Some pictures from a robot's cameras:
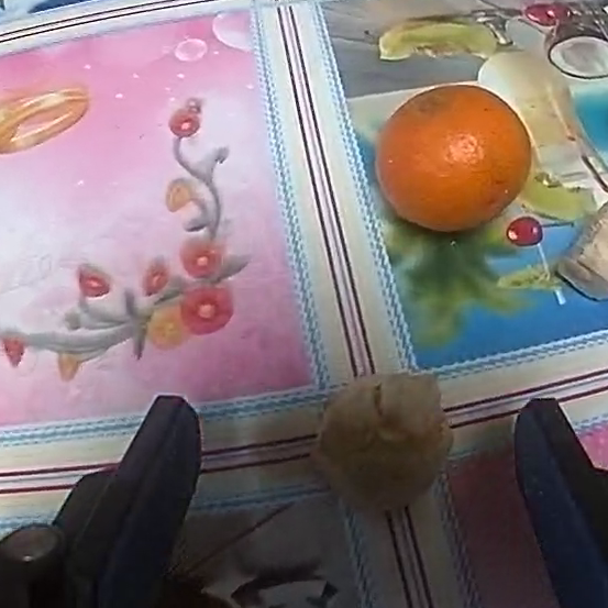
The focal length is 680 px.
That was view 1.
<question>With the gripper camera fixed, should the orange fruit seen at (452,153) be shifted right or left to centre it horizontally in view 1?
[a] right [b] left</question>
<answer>b</answer>
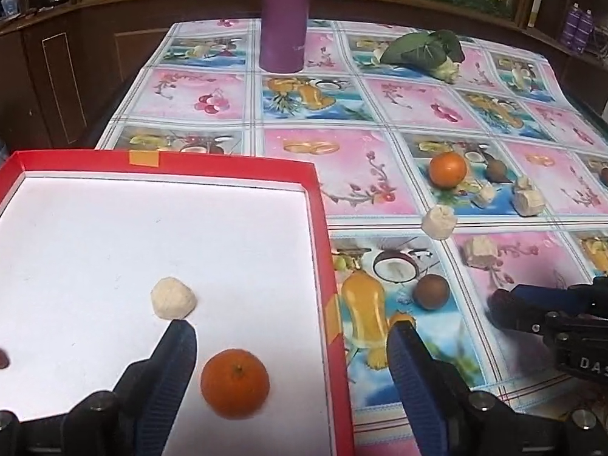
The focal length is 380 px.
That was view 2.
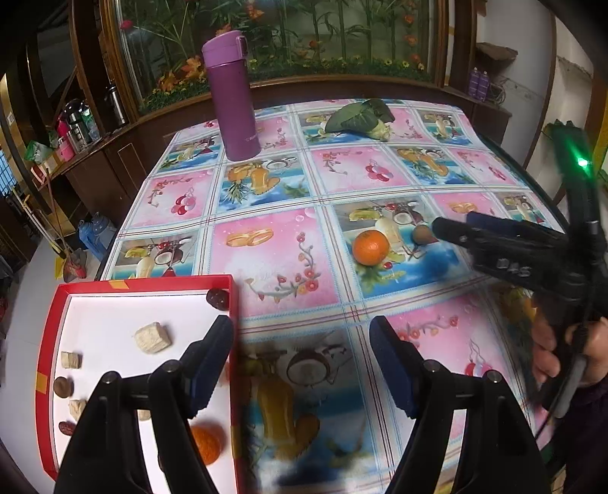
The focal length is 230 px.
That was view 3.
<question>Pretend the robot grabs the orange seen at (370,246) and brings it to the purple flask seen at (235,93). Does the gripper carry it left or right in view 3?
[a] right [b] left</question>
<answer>b</answer>
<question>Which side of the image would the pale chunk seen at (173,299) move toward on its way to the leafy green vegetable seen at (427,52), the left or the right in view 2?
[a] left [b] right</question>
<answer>b</answer>
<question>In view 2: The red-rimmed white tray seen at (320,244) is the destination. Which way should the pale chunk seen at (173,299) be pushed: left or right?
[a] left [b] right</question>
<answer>b</answer>
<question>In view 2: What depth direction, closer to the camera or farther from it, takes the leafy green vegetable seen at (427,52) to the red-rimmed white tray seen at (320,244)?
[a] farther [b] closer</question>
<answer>b</answer>
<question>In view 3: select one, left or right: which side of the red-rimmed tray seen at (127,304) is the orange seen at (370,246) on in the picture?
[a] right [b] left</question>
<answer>a</answer>
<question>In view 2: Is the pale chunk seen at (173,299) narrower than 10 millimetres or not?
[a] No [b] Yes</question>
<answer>a</answer>
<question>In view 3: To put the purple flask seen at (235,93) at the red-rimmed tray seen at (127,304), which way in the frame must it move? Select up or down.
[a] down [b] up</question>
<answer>a</answer>
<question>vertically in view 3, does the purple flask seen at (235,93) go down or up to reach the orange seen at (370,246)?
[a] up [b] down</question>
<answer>b</answer>
